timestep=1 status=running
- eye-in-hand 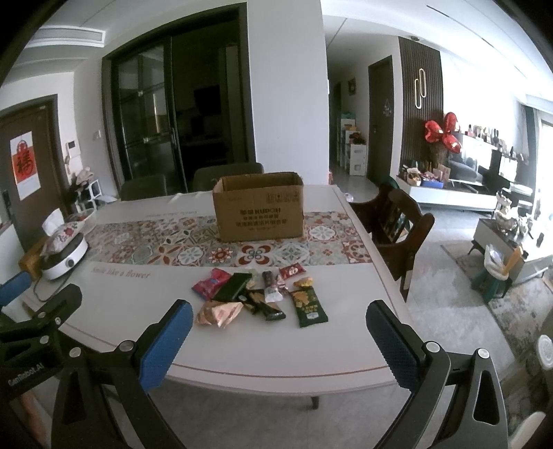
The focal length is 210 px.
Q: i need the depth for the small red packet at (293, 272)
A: ~44.5 centimeters
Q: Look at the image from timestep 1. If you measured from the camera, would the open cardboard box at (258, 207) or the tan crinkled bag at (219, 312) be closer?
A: the tan crinkled bag
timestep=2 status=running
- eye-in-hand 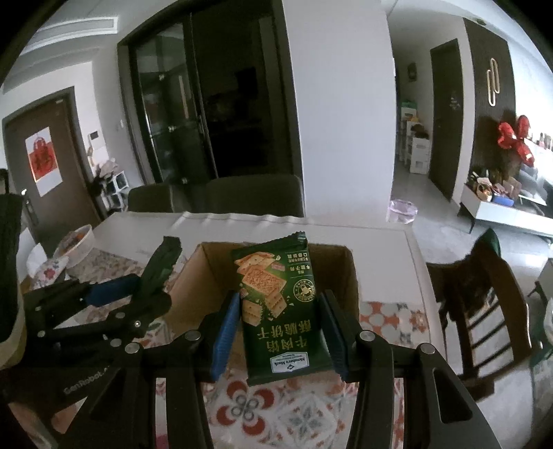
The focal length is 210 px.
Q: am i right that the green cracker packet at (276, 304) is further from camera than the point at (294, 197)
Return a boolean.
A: false
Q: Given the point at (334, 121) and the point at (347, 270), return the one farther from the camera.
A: the point at (334, 121)
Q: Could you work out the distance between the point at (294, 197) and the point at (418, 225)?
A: ~165.8 centimeters
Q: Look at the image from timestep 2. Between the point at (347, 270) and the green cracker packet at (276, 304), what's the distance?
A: ~18.9 centimeters
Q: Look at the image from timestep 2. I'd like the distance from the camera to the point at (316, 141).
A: ~117.2 centimeters
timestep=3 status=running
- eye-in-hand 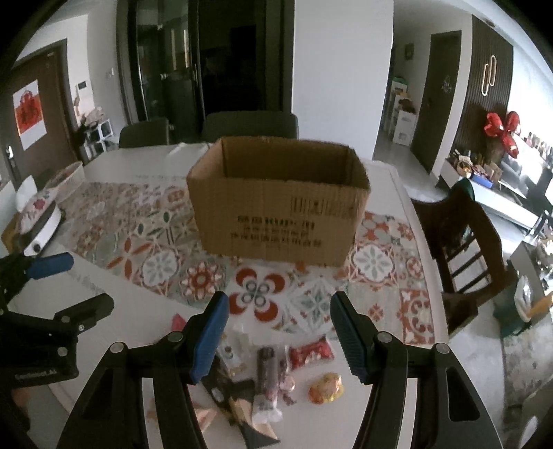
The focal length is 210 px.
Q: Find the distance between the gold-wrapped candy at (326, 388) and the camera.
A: ~19.3 centimeters
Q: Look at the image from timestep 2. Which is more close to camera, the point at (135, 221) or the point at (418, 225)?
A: the point at (135, 221)
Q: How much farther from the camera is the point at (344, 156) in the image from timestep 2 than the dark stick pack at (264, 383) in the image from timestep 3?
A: 99.3 centimeters
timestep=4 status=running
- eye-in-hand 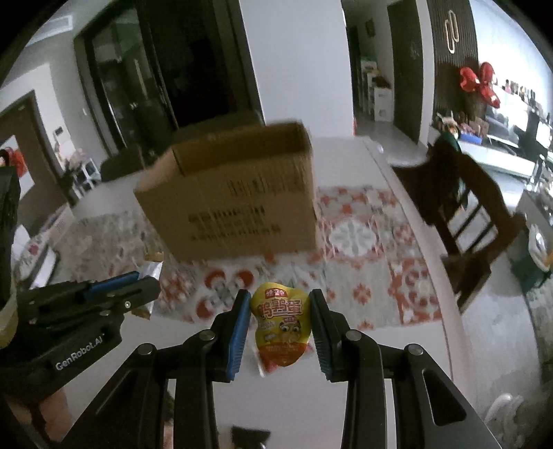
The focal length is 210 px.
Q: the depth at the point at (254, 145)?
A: ~32.2 centimeters
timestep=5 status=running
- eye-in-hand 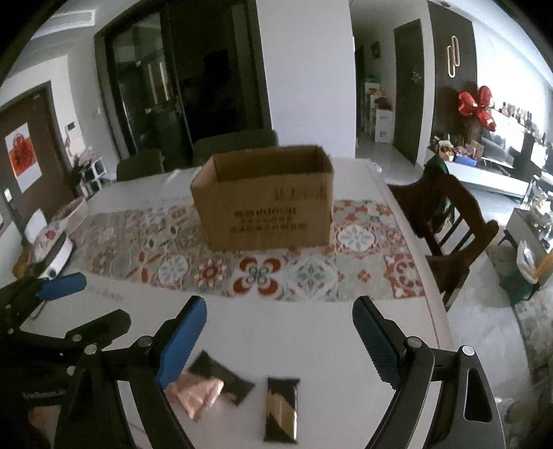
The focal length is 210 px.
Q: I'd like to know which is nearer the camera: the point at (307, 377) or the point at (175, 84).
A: the point at (307, 377)
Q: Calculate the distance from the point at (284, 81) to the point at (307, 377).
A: ~147.8 centimeters
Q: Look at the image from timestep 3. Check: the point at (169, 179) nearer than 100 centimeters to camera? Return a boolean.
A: true
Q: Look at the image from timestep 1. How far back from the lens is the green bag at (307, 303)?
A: ~37.2 centimeters
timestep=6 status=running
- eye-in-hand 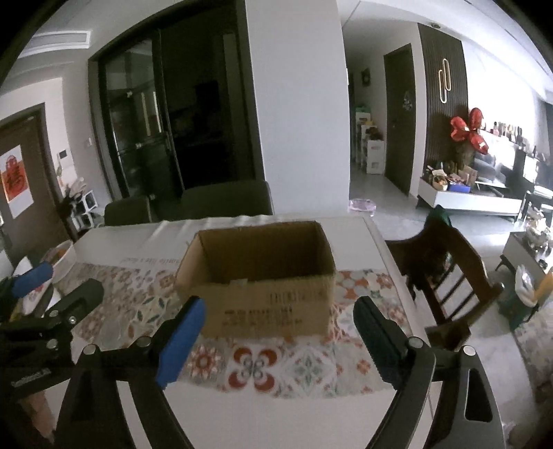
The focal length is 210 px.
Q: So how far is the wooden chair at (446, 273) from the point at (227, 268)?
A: ~57.0 centimeters
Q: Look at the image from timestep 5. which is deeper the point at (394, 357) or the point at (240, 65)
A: the point at (240, 65)
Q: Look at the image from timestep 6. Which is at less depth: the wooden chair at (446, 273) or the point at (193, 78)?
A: the wooden chair at (446, 273)
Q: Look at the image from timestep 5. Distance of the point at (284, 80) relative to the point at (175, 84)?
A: ~87.3 centimeters
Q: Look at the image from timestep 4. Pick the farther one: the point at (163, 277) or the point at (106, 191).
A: the point at (106, 191)
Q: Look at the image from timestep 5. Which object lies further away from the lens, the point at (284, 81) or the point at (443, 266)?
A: the point at (284, 81)
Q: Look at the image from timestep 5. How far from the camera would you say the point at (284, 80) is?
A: ~110.4 centimeters
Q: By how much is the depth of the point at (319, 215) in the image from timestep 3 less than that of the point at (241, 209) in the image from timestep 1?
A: 26.7 centimeters
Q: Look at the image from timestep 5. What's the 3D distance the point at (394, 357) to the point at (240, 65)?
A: ~173.3 centimeters
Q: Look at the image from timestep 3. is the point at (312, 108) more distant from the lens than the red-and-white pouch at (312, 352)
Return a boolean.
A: true
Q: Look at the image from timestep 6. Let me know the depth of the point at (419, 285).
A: ~58.5 centimeters
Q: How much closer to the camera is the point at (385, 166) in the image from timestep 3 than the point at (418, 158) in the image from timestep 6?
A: 140.1 centimeters
